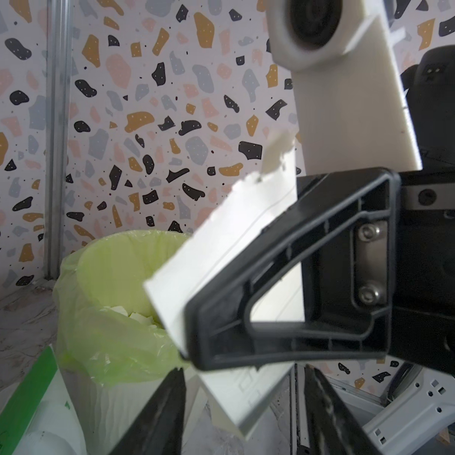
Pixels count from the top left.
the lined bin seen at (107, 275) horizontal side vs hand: left
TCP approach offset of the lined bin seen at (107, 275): 299 millimeters
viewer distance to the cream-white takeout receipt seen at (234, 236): 62 millimeters
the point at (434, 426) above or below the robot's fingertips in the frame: below
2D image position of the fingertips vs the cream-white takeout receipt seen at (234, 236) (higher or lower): lower
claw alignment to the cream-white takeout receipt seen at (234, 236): left 3 millimeters / up 60 millimeters
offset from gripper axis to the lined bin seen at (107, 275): left 237 millimeters / down 163 millimeters
